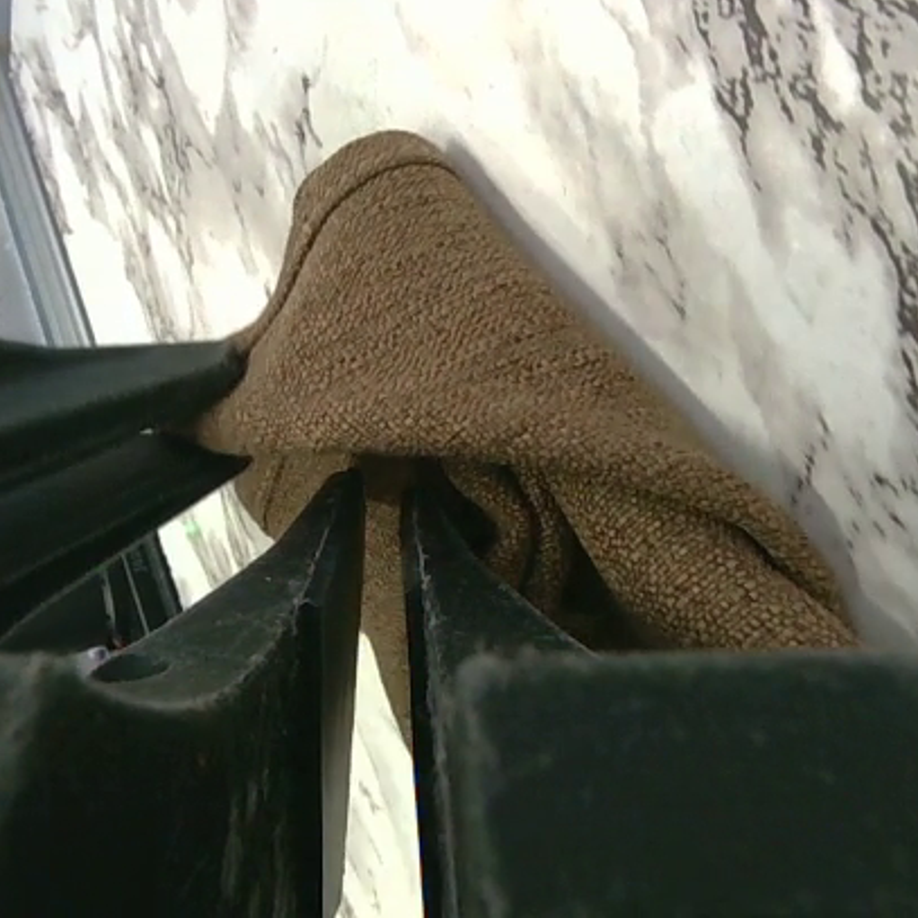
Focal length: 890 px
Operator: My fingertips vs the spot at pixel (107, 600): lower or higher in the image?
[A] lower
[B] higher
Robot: B
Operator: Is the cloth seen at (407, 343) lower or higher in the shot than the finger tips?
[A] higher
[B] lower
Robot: A
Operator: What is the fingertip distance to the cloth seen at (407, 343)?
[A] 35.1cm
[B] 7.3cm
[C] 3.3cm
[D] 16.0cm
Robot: C
